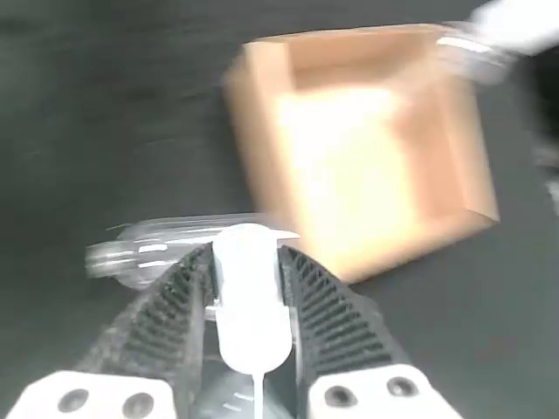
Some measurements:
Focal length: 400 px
Which one is closer up, the point at (336,214) or the topless bottle at (167,249)? the topless bottle at (167,249)
From the camera's point of view, is the point at (65,306) or the point at (324,63) farther away? the point at (324,63)
Report the depth value at the point at (530,354). In cm, please. approx. 36 centimeters
